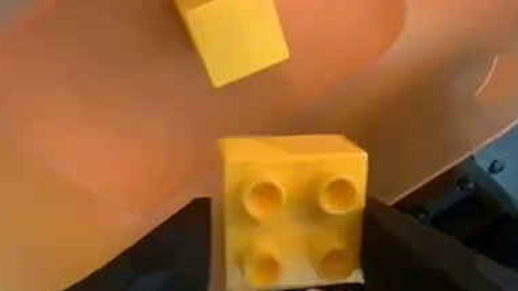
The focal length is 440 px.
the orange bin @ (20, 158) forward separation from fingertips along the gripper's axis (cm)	8
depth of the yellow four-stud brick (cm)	9
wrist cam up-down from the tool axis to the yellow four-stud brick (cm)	up by 1
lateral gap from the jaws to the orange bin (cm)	left by 11
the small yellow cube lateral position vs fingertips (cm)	left by 2
